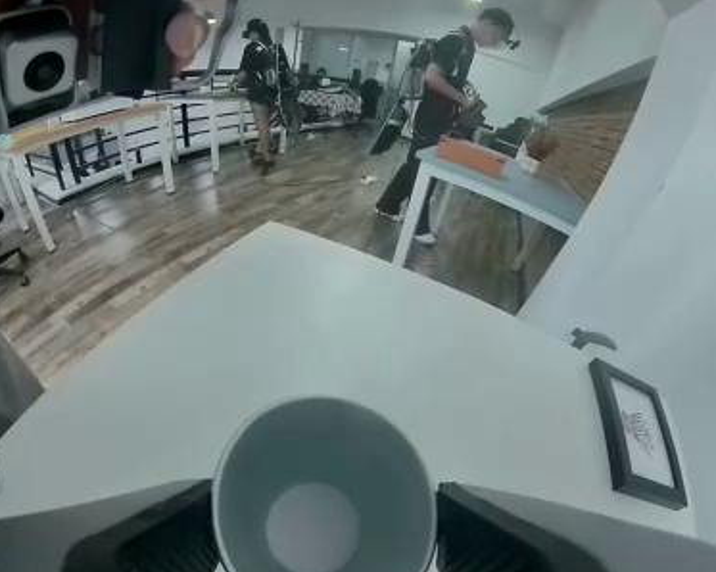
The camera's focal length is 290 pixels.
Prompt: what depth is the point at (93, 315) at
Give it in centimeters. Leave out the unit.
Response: 108.0

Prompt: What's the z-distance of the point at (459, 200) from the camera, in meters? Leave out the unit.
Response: 3.275

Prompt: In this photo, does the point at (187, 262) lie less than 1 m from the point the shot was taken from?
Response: No.

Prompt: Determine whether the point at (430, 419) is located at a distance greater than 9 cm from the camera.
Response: Yes.

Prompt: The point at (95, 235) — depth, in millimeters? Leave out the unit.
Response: 1593

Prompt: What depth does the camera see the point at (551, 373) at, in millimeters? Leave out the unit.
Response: 274

